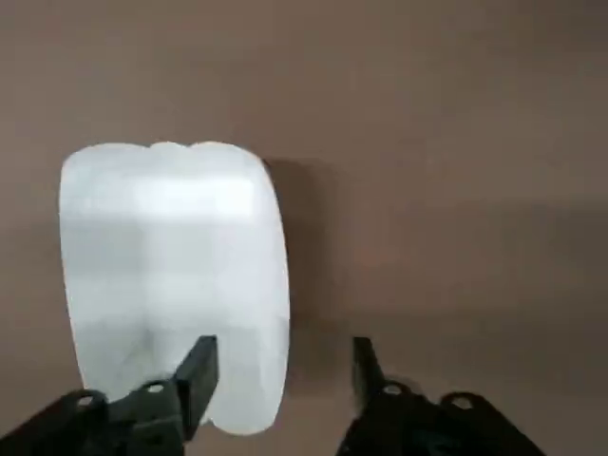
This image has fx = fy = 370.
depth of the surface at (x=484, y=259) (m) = 0.213
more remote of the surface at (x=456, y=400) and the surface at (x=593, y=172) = surface at (x=593, y=172)
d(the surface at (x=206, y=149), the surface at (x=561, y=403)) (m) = 0.252
